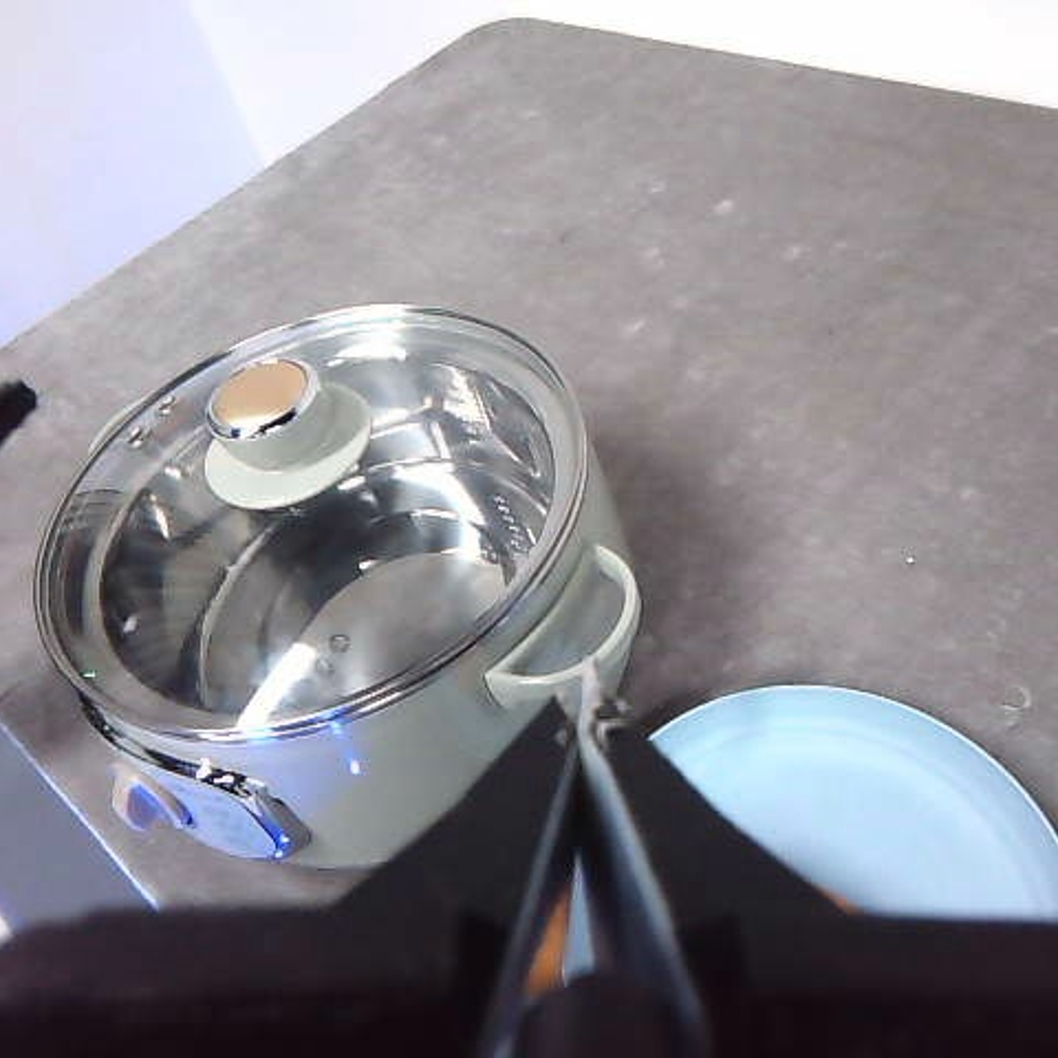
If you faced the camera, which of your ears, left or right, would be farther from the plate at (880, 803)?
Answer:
right
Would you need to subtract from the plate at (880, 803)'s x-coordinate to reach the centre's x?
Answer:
yes
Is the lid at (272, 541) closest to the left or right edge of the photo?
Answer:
left
